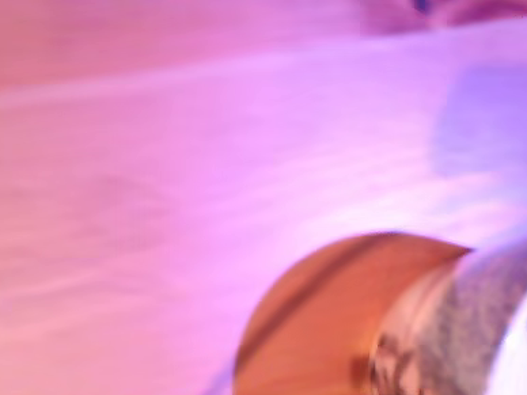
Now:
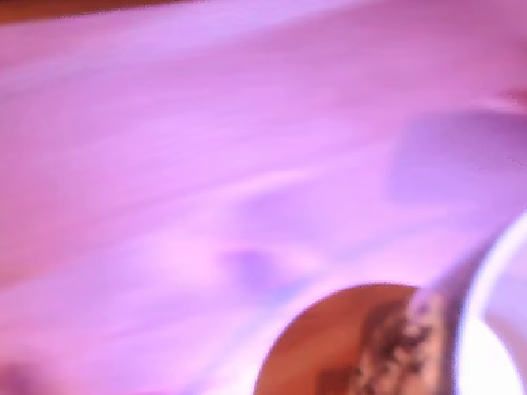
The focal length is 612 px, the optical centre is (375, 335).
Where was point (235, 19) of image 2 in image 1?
out of view
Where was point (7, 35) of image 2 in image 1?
out of view
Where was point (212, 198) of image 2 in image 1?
out of view
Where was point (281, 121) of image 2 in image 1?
out of view
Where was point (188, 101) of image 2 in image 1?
out of view
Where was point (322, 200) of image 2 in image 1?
out of view
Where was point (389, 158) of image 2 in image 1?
out of view
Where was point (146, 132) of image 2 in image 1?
out of view
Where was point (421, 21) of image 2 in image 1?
out of view
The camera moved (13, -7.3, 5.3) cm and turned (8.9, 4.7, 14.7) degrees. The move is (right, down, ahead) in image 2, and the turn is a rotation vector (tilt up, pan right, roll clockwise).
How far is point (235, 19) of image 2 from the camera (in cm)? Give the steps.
In image 1: out of view, so can't triangulate
Estimated depth: about 19.3 cm
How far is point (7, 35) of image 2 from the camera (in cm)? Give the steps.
In image 1: out of view, so can't triangulate
Estimated depth: about 16.8 cm
